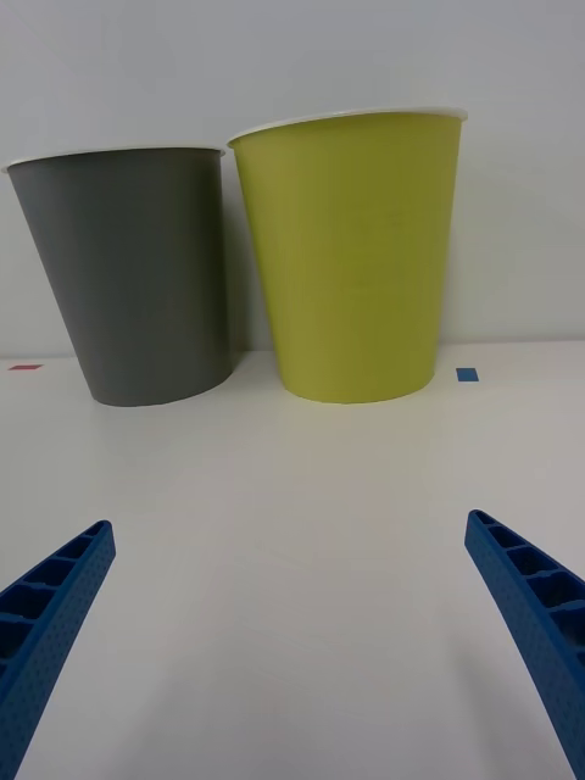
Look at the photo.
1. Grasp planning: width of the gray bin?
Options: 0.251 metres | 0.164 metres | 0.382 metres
0.164 metres
